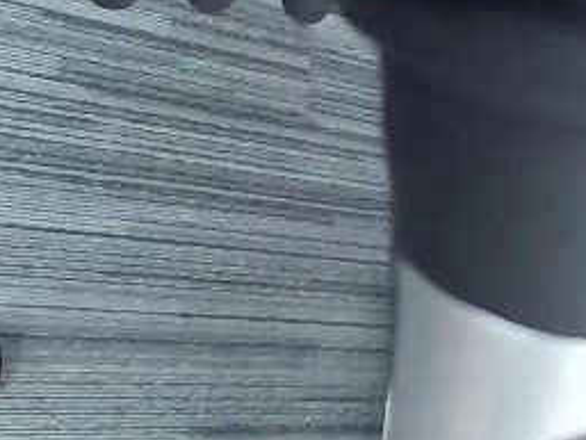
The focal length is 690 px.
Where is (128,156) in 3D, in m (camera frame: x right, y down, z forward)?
(-0.147, -0.059, 0.615)

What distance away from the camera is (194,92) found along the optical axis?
64.4 centimetres

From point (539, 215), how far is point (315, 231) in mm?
630

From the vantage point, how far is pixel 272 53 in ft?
2.232

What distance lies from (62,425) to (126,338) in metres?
0.081

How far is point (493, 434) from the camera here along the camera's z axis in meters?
0.082

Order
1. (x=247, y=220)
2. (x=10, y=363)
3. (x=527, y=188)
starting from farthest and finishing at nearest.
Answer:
(x=247, y=220) → (x=10, y=363) → (x=527, y=188)

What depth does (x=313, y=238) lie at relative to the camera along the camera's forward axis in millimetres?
683

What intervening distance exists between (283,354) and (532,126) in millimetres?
625

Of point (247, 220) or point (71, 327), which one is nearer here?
point (71, 327)

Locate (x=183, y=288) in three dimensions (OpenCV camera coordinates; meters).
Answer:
(-0.098, 0.058, 0.627)

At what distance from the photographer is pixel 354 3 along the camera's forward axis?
0.206 ft

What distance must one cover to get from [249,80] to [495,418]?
0.613m

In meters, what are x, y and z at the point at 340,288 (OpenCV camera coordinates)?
(0.047, 0.065, 0.691)

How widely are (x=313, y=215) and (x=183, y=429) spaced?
0.742ft

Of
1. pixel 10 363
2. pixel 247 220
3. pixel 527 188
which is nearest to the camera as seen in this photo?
pixel 527 188

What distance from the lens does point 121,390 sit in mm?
600

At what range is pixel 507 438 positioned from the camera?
8.2 centimetres

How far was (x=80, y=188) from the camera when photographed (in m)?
0.596

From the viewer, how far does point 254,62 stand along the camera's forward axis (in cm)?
67.1

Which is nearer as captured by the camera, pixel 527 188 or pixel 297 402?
pixel 527 188

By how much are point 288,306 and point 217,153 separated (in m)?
0.160
